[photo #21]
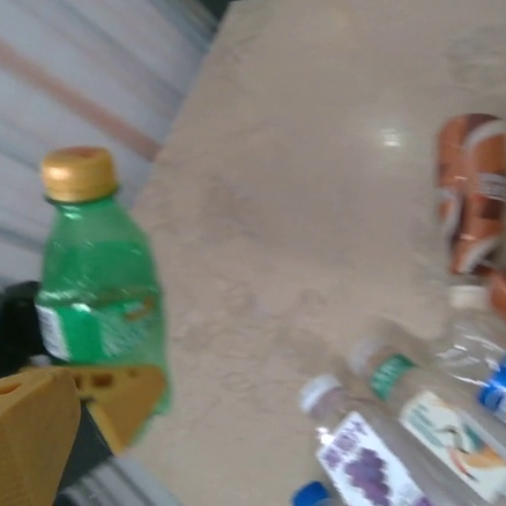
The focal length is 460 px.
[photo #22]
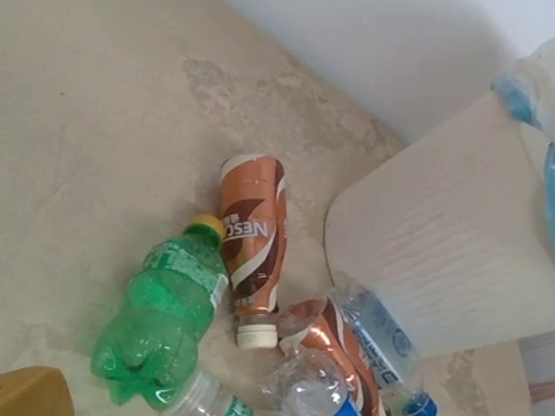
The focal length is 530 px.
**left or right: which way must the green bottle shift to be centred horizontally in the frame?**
Right.

